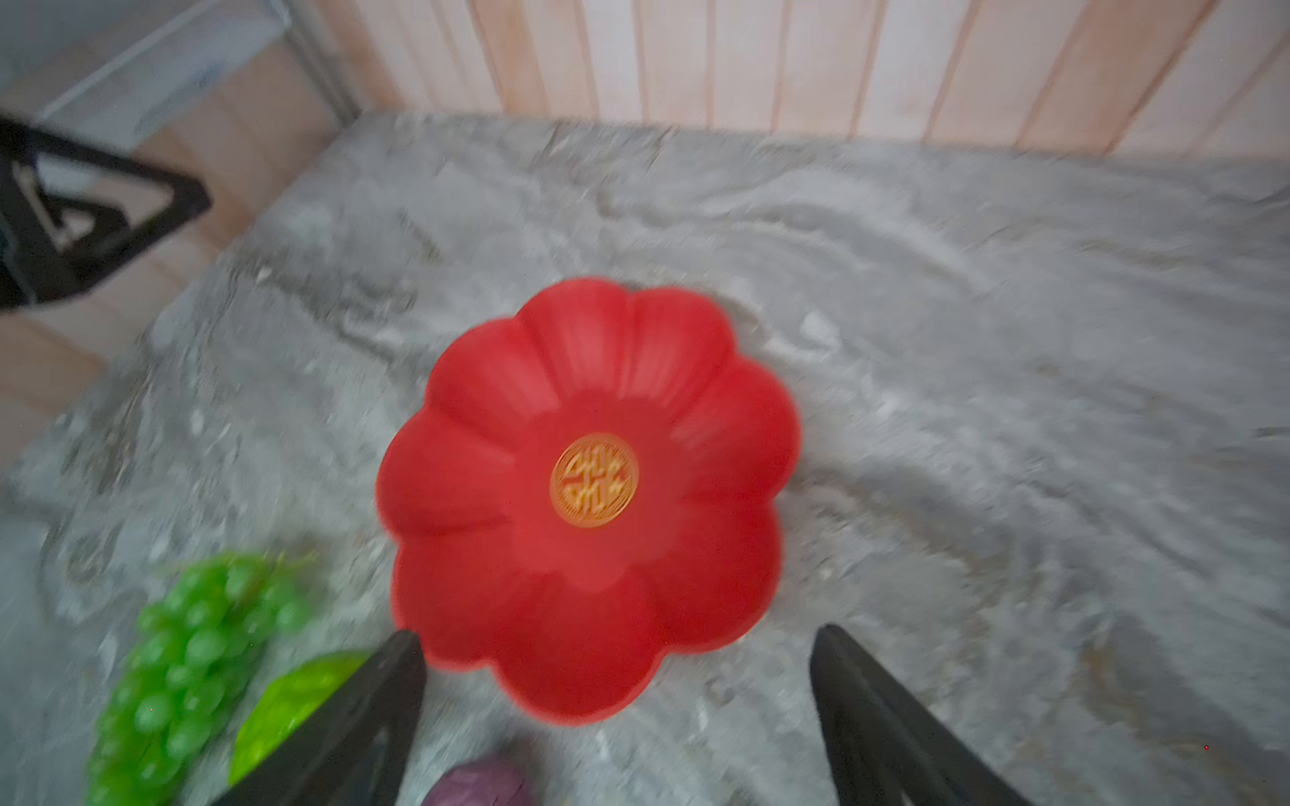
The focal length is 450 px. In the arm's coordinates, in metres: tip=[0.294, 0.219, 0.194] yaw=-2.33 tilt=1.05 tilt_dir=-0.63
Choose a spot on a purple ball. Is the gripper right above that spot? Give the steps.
Purple ball: at (486, 774)
Spot straight below the gripper: (683, 684)
Gap right in the image ≈ -0.090 m
Gap up in the image ≈ -0.033 m
Image right, in the arm's axes = (cos(yaw), sin(yaw)) = (cos(-2.33), sin(-2.33)) = (-0.688, -0.725)
Image up, in the arm's axes = (-sin(yaw), cos(yaw)) = (0.725, -0.688)
Move = gap right × image right + gap up × image up = -0.090 × (-0.688, -0.725) + (-0.033) × (0.725, -0.688) = (0.038, 0.088) m
Target = tip + move = (0.294, 0.219) + (0.038, 0.088) = (0.332, 0.307) m
Distance to move = √(0.038² + 0.088²) = 0.096 m
Lined up (within 0.02 m)? 0.096 ≥ 0.02, so no
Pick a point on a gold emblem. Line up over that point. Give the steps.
Gold emblem: at (598, 474)
Spot straight below the gripper: (683, 684)
Gap right in the image ≈ -0.048 m
Gap up in the image ≈ 0.117 m
Image right, in the arm's axes = (cos(yaw), sin(yaw)) = (cos(-2.33), sin(-2.33)) = (-0.688, -0.725)
Image up, in the arm's axes = (-sin(yaw), cos(yaw)) = (0.725, -0.688)
Move = gap right × image right + gap up × image up = -0.048 × (-0.688, -0.725) + 0.117 × (0.725, -0.688) = (0.118, -0.046) m
Target = tip + move = (0.294, 0.219) + (0.118, -0.046) = (0.412, 0.173) m
Distance to move = √(0.118² + (-0.046)²) = 0.127 m
Lined up before moving (within 0.02 m)? 0.127 ≥ 0.02, so no
